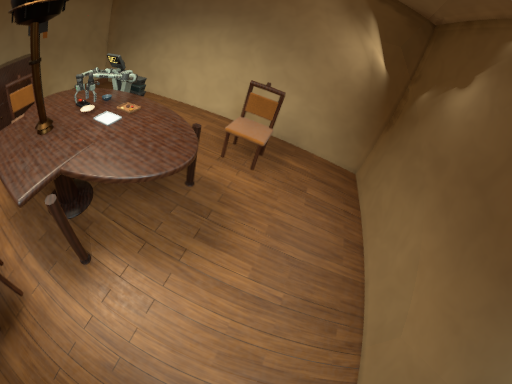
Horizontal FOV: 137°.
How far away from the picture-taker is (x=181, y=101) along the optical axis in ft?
12.30

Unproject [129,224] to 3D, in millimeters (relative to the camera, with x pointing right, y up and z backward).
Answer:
(-1133, -291, -1675)

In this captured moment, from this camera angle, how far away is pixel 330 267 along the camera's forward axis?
1.97 metres

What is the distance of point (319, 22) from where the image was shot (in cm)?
230.7

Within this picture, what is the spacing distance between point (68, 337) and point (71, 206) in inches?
46.96

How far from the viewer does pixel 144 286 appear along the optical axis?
1.35 m

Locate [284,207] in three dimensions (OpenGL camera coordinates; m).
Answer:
(0.324, -0.176, -2.420)

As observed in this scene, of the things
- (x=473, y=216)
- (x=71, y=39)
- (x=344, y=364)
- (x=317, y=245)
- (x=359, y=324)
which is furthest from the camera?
(x=71, y=39)

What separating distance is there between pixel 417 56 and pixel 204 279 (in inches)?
153.59

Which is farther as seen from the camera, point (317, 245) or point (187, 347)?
point (317, 245)

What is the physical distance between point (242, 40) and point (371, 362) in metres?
4.25

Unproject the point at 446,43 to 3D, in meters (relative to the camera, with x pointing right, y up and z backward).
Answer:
(2.355, 1.836, -1.419)

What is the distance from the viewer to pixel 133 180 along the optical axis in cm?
109.6

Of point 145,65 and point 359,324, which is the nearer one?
point 359,324

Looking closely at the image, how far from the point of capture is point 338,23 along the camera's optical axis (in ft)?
7.31

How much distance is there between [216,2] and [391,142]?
345.9 cm

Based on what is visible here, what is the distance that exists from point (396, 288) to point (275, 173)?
2.02 m

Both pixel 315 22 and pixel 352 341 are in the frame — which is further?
pixel 315 22

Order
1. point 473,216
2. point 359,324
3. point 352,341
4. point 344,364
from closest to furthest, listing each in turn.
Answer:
point 473,216 → point 344,364 → point 352,341 → point 359,324

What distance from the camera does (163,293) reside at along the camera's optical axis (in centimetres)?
136.5

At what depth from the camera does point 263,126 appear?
9.019 ft

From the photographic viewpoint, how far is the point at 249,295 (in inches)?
61.53

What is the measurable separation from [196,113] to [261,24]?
188.7cm
